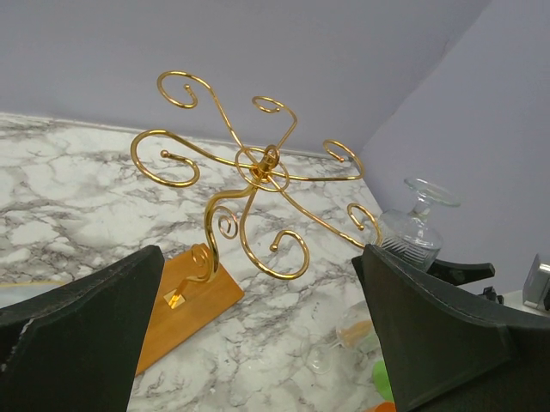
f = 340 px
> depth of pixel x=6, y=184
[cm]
51.8 centimeters
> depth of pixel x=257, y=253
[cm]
67.0 centimeters
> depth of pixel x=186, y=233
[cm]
62.0 centimeters
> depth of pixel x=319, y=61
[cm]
75.2 centimeters
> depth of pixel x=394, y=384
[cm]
11.2 centimeters
